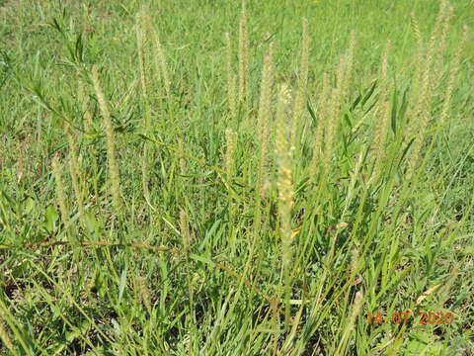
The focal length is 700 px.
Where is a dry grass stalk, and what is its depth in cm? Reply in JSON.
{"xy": [283, 195], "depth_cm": 54.3}
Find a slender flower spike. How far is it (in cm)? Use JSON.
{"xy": [110, 140], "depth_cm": 64.3}
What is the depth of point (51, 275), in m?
0.911
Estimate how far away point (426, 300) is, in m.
0.903
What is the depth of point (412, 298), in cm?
90.2
